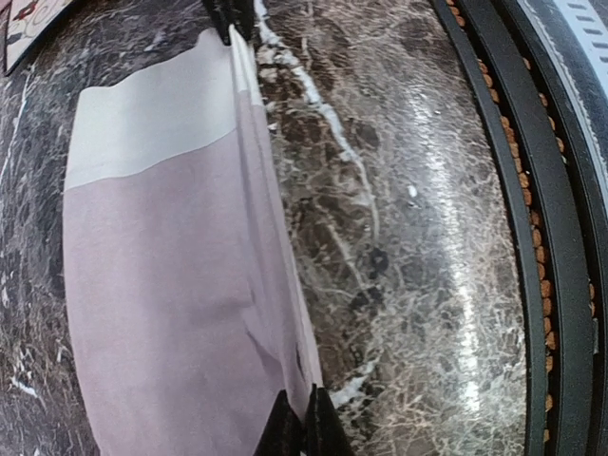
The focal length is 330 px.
**Estimate the camera's range to pixel (468, 66).
Options: 0.134m | 0.431m | 0.292m | 0.198m**
0.134m

**Estimate the camera's range to pixel (157, 118).
Options: 0.161m | 0.083m**
0.161m

**Estimate the camera's range to pixel (306, 385).
Options: 0.123m | 0.065m**
0.123m

